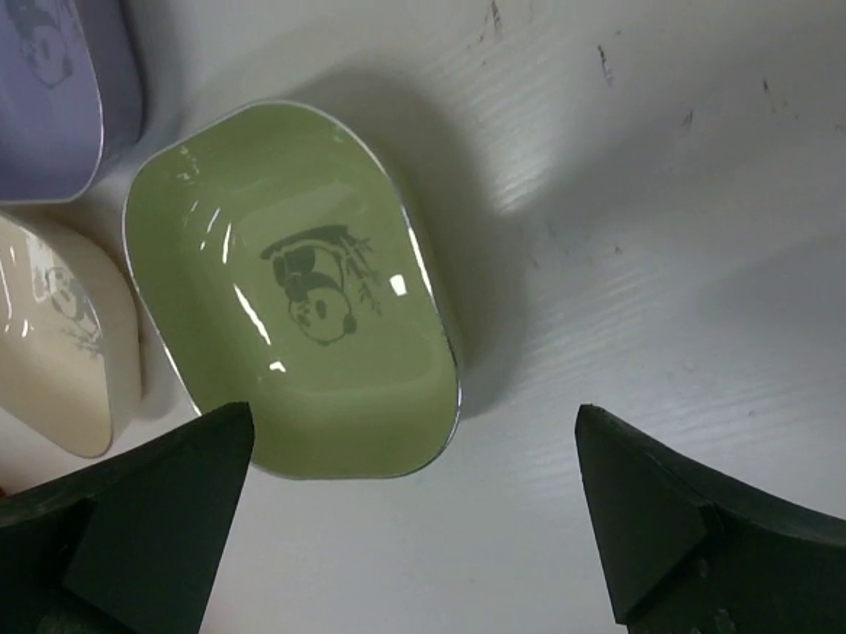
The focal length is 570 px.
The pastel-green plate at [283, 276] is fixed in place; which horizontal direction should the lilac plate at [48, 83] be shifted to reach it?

right

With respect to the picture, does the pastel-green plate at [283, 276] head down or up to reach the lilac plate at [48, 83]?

up

